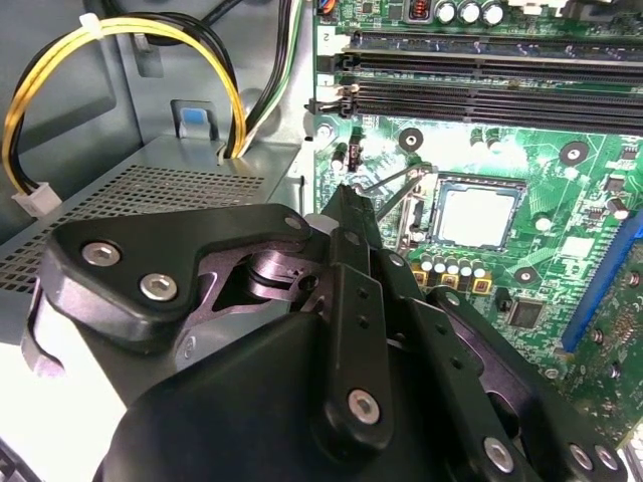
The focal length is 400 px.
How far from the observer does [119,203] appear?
0.555ft

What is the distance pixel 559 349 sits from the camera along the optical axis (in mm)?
253

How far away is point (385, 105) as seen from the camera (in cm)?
18.4

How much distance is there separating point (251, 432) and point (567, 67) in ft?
0.59

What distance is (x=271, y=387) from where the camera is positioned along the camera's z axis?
0.07 m

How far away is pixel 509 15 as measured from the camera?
6.23 inches

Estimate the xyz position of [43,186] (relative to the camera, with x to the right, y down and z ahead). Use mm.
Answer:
(-114, -22, 162)

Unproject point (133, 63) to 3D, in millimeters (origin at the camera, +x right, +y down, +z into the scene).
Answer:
(-101, -94, 212)

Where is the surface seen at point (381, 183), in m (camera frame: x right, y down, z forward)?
(0.032, -0.030, 0.211)

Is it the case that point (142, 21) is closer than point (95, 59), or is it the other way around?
point (142, 21)

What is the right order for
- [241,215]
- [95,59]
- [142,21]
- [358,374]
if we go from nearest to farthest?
[358,374] → [241,215] → [142,21] → [95,59]

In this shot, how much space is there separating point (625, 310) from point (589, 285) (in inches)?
1.26

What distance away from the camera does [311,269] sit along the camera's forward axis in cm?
11.6

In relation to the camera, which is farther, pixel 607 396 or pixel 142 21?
pixel 607 396

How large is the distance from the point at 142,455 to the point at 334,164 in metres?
0.17

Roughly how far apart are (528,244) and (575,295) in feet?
0.15

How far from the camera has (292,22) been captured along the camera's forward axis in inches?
6.81

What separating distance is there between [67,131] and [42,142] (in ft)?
0.05

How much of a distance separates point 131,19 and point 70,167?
9.4 centimetres

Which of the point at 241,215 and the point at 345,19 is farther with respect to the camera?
the point at 345,19

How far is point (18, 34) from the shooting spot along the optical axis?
0.503ft

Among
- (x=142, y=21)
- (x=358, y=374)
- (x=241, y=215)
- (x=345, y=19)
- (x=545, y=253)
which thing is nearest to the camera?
(x=358, y=374)

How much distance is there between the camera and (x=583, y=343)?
226 mm
